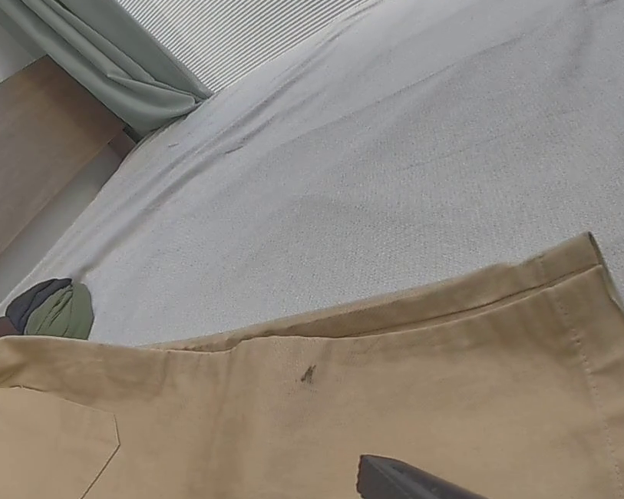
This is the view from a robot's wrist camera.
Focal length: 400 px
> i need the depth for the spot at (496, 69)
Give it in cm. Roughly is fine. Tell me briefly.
The z-distance from the camera to the spot at (496, 69) is 33 cm.
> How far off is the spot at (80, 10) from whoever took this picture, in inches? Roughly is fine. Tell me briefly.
In this image, the depth of the spot at (80, 10) is roughly 38 in.
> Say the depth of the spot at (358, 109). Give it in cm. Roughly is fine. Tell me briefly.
In camera coordinates, the spot at (358, 109) has a depth of 43 cm.
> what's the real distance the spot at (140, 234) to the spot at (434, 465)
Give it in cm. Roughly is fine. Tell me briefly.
As the crow flies, the spot at (140, 234) to the spot at (434, 465) is 50 cm.
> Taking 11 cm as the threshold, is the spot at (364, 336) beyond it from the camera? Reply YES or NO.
YES
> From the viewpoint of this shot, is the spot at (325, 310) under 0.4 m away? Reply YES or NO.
YES
